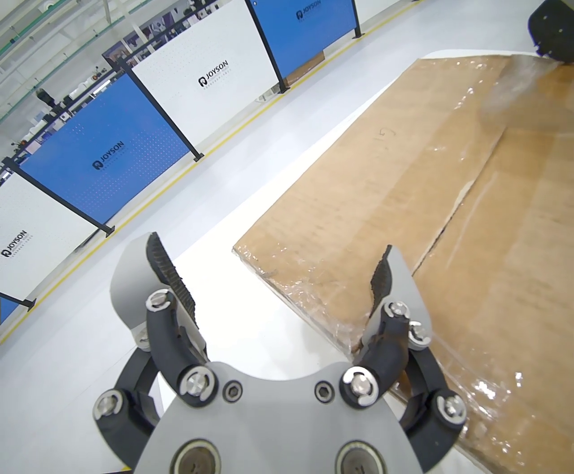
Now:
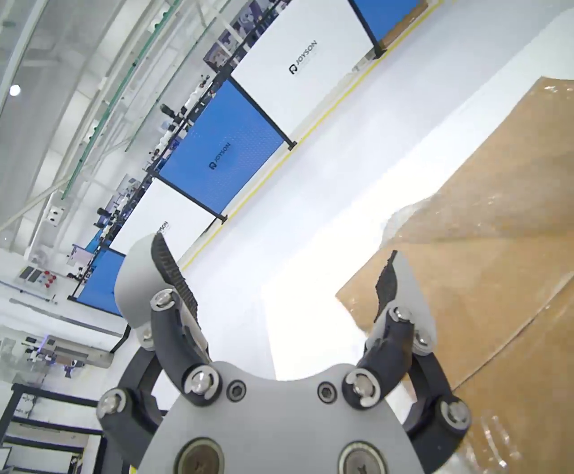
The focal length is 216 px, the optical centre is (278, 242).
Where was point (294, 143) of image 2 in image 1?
[200, 155]
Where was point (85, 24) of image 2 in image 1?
out of view
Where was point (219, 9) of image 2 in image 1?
[129, 9]
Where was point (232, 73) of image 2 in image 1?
[133, 69]
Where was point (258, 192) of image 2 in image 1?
[157, 202]
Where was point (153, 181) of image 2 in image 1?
[10, 177]
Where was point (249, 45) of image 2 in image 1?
[154, 47]
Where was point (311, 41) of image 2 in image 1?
[223, 60]
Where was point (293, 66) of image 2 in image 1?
[203, 79]
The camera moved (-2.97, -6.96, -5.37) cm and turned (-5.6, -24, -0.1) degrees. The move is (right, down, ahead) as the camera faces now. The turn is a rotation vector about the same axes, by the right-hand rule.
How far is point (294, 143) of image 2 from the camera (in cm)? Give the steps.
In image 1: (200, 155)
Lens distortion: small
With the camera's turn undone = (200, 155) rotated by (5.6, 24, 0.1) degrees = (293, 135)
Shift in y = 135 - 143 = -8 px, too small to triangulate
Estimated depth ≈ 271.2 cm
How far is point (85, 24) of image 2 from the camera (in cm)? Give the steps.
In image 1: out of view, so can't triangulate
Estimated depth ≈ 406.9 cm
